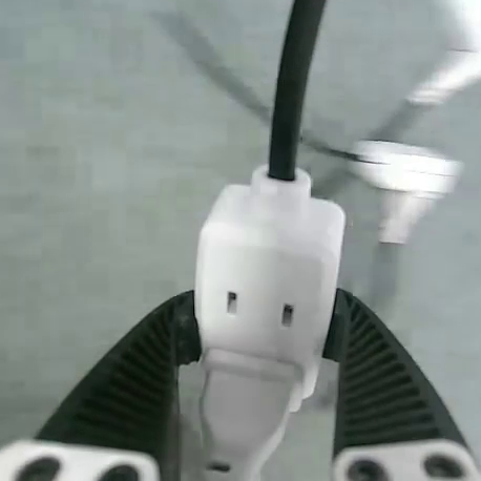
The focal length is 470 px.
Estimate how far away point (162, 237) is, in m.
0.24
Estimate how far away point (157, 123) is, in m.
0.22
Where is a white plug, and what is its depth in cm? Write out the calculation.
Pixel: (271, 239)
Edge pixels: (196, 316), (327, 333)
Apparent span = sqrt((327 - 196)^2 + (333 - 316)^2) = 132 px
Actual span: about 3.2 cm
Depth = focal length * actual span / apparent span = 470 * 3.2 / 132 = 11.4 cm
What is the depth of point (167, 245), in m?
0.24
